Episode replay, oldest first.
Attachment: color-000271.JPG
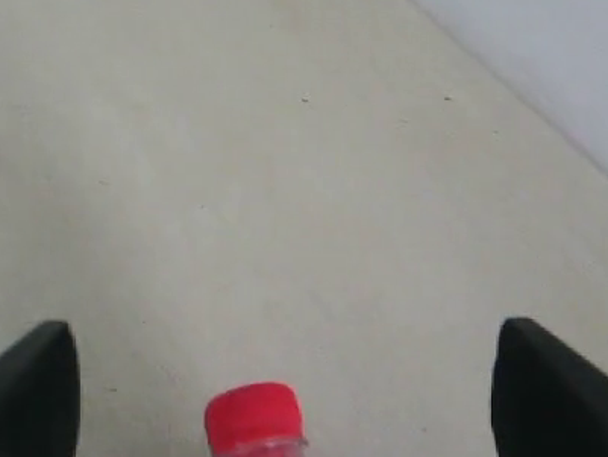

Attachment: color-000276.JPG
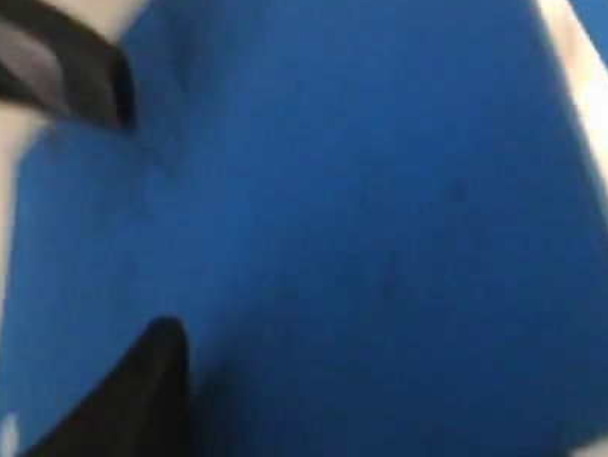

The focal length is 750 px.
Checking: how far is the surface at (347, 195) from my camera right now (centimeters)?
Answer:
9.9 centimetres
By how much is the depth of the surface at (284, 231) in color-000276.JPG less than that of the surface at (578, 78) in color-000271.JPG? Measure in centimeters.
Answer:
36.0 centimetres
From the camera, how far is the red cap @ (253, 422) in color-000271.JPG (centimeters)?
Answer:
24.8 centimetres
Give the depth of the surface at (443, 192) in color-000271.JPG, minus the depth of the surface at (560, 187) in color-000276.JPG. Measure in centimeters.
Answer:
36.4 centimetres
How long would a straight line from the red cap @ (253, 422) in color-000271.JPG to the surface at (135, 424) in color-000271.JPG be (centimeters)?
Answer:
8.6 centimetres
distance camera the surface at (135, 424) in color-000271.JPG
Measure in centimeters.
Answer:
31.4 centimetres
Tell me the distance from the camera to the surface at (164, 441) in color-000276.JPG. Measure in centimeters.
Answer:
8.9 centimetres
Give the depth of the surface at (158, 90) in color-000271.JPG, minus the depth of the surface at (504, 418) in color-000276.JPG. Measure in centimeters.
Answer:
35.9 centimetres
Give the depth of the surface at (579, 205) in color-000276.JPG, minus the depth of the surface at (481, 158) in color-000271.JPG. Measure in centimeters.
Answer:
-39.2 centimetres
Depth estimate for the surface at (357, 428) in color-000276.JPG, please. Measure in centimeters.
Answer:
8.5 centimetres
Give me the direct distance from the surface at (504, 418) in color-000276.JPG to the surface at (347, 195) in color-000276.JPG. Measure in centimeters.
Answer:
3.7 centimetres
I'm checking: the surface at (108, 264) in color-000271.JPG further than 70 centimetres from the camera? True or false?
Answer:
false
